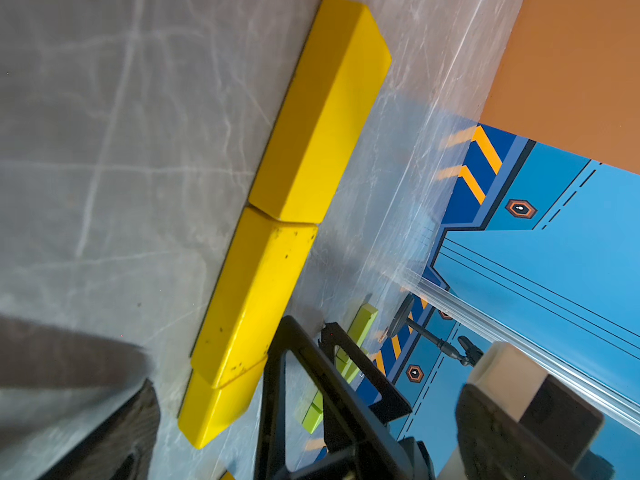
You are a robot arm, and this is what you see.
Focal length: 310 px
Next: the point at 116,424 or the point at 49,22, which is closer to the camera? point at 49,22
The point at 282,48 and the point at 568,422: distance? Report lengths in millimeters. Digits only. 188
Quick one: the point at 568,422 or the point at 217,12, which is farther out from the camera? point at 568,422
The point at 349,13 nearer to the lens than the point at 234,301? Yes
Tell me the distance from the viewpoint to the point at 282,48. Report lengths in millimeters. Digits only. 80
